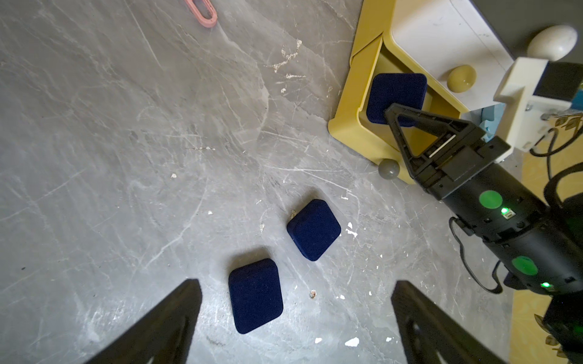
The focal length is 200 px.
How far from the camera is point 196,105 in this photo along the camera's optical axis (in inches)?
8.59

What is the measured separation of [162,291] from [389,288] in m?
0.32

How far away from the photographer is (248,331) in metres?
0.21

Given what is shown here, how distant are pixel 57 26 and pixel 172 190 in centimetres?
15.8

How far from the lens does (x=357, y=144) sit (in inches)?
11.21

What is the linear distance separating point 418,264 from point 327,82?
337 mm

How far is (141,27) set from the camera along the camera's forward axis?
200mm

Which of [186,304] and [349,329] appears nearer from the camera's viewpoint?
[186,304]

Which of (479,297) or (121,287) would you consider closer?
(121,287)

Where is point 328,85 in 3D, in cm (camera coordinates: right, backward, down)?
(5.2, -29.6, -12.4)

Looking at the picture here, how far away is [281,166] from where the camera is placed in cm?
25.9

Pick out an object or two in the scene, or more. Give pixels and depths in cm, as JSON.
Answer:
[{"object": "navy box", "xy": [396, 94], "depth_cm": 25.4}]

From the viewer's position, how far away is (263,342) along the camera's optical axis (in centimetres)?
24.2

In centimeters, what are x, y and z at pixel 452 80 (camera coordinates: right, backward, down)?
(20.1, -25.6, -11.3)

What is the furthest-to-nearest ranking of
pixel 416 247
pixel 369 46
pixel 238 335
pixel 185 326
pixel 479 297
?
pixel 479 297
pixel 416 247
pixel 369 46
pixel 238 335
pixel 185 326

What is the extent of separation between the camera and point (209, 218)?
0.22 metres

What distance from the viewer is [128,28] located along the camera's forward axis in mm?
195

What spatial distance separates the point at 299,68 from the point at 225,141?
5.49 inches
